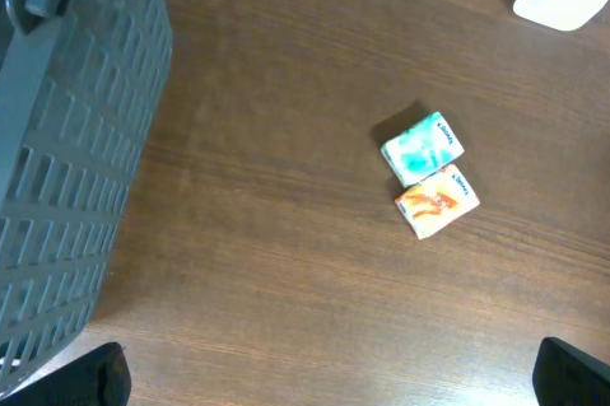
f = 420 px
How far off are the gripper fingertips from the grey slatted basket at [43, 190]? A rough figure will do. Reply in plain English. Answer: The grey slatted basket is 227 mm away.
